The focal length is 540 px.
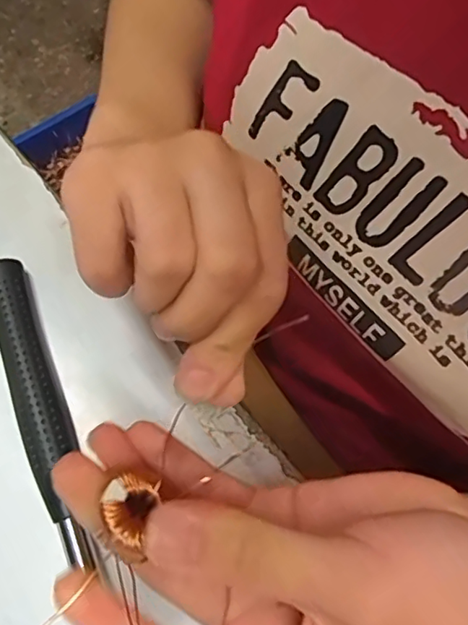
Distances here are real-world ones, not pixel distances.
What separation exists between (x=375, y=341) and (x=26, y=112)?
1.157m

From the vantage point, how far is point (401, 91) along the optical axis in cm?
18.5

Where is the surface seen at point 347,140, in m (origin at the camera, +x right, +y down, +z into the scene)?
(0.037, -0.059, 0.195)

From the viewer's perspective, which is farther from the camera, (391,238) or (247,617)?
(391,238)

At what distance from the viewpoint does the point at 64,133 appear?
99.9 cm

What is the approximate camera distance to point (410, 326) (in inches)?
8.10

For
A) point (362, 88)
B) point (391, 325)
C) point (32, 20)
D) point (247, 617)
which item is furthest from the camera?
point (32, 20)

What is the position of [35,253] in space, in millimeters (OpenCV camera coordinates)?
(-109, -33, 285)

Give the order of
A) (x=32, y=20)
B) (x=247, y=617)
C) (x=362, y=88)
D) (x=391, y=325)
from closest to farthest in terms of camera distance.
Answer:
1. (x=247, y=617)
2. (x=362, y=88)
3. (x=391, y=325)
4. (x=32, y=20)

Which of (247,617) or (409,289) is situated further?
(409,289)

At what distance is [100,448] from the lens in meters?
0.164

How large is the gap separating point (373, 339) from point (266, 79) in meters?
0.103

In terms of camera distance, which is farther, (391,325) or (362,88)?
(391,325)

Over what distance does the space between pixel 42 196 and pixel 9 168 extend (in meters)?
0.028

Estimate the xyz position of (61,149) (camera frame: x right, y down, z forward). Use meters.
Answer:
(-0.335, -0.317, 1.013)

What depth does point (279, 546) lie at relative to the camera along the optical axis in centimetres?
14.3

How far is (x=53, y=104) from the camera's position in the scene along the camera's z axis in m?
1.159

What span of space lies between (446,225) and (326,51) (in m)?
0.070

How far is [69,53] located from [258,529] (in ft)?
4.245

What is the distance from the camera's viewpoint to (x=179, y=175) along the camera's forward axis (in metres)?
0.166

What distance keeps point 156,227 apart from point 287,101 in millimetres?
79

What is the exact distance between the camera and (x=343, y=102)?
0.627ft

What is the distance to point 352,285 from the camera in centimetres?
21.3
